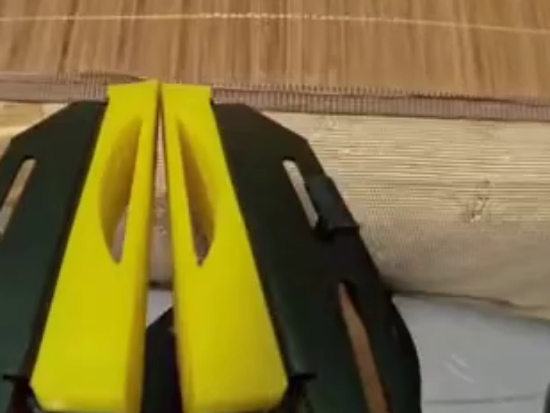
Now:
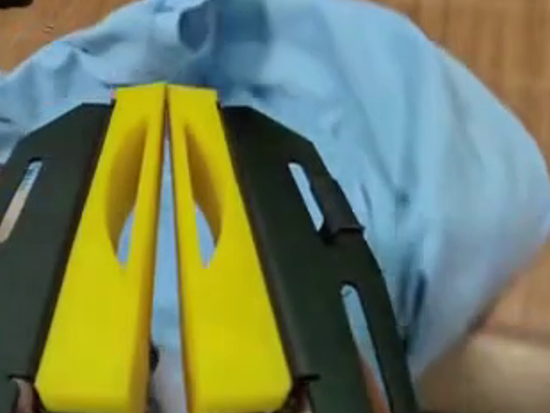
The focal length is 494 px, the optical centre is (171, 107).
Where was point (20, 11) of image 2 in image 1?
out of view
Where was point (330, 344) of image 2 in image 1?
on the gripper
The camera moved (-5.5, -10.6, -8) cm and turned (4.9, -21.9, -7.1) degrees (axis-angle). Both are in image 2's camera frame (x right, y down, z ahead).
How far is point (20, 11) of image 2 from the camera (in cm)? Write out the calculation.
Same point in image 1: out of view, so can't triangulate
Estimated depth ≈ 60.7 cm
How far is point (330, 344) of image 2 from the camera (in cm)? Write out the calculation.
Same point in image 1: it moves with the camera, so can't triangulate
Estimated depth ≈ 6.4 cm
